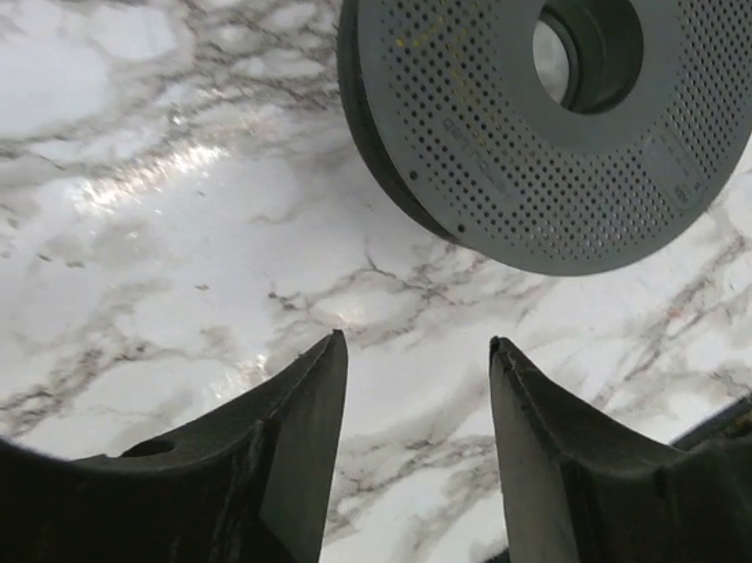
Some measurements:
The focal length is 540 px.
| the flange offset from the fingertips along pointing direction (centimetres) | 10.6 |
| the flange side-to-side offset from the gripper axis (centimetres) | right: 6.7 |
